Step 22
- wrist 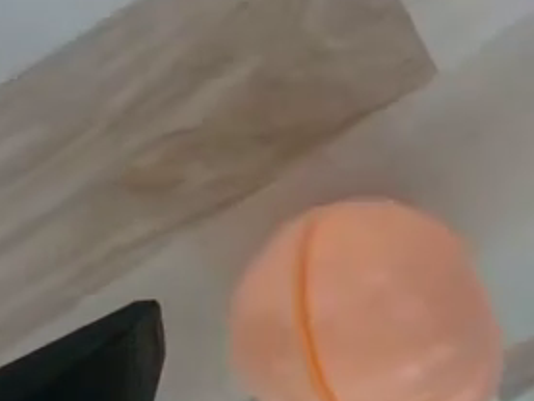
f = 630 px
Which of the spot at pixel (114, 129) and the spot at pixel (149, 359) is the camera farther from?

the spot at pixel (114, 129)

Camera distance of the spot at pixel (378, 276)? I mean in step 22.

around 109 millimeters

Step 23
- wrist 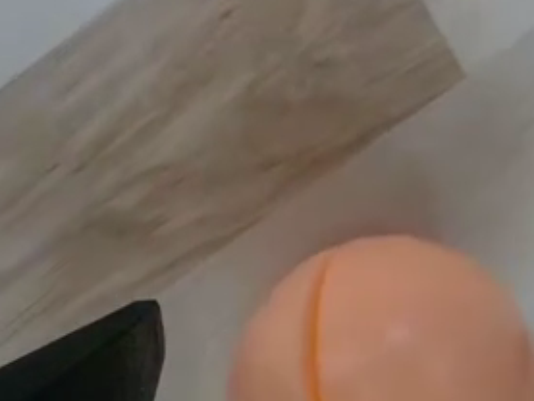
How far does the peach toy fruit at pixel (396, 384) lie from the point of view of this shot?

around 87 millimeters

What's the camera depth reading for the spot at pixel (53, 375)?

around 78 millimeters

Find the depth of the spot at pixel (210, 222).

around 121 millimeters

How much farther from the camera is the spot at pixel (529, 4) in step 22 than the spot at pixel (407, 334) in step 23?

45 millimeters

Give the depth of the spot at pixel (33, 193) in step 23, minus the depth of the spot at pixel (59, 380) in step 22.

41 millimeters

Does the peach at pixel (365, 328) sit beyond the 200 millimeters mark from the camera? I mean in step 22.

nope

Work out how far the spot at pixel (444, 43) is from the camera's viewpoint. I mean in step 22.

around 136 millimeters

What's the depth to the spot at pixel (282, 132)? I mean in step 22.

around 138 millimeters

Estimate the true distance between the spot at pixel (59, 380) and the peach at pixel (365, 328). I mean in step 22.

around 50 millimeters

